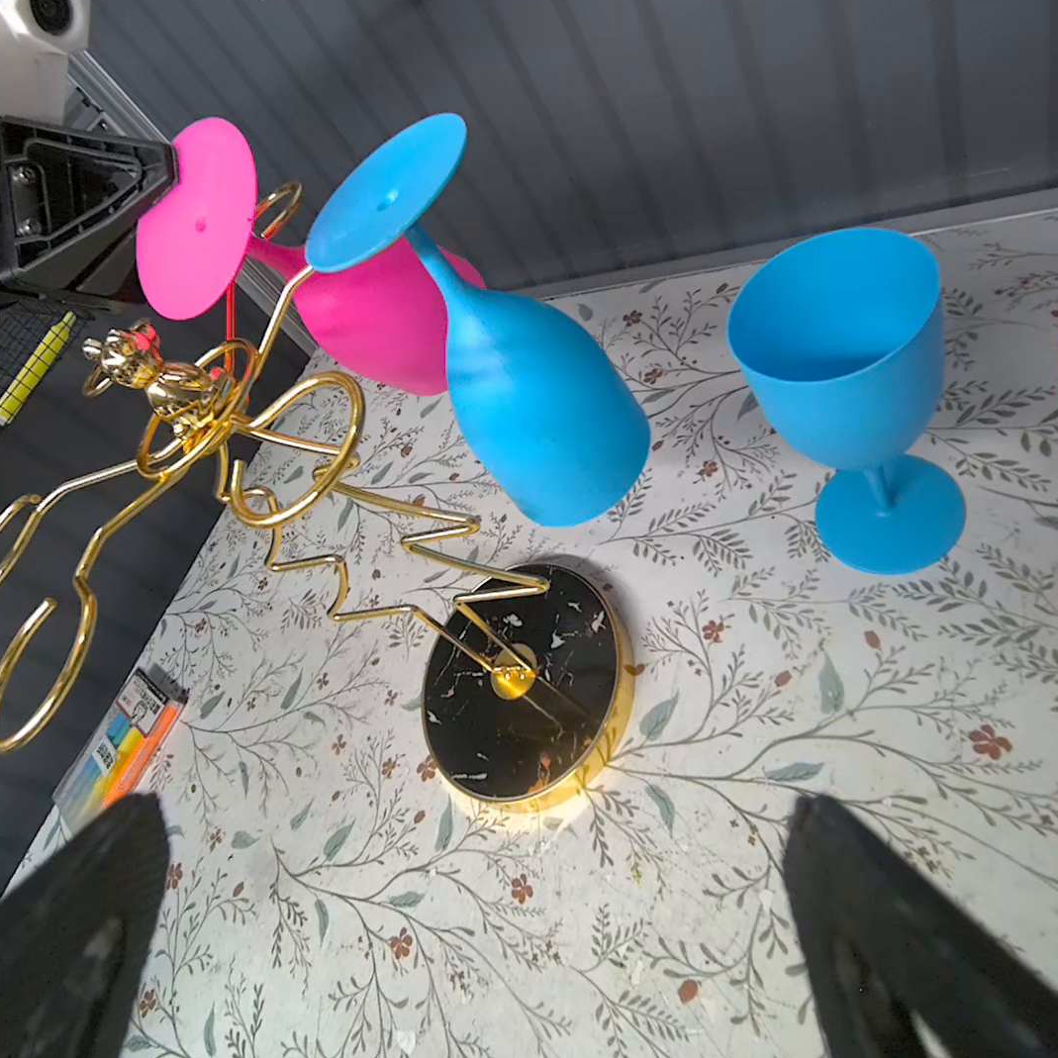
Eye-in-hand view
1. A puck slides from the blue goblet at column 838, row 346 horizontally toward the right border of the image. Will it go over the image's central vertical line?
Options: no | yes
no
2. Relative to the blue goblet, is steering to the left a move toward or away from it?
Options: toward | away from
away from
